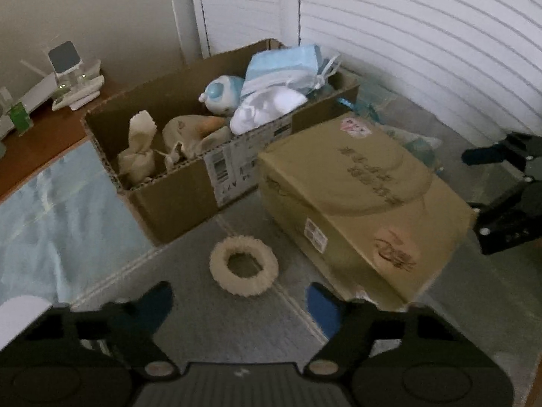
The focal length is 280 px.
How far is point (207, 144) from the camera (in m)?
0.222
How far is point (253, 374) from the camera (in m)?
0.060
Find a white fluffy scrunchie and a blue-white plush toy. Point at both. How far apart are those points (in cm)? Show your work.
White fluffy scrunchie: pixel (245, 287), depth ~ 17.7 cm
Blue-white plush toy: pixel (220, 96), depth ~ 25.1 cm
Offset across the image ~ 16.5 cm
Depth offset = 25.1 - 17.7 = 7.4 cm
Distance = sqrt(offset across the image**2 + depth offset**2) = sqrt(16.5**2 + 7.4**2) = 18.1 cm
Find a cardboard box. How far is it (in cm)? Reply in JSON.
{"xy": [368, 213], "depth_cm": 13.9}
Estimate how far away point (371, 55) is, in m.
0.322
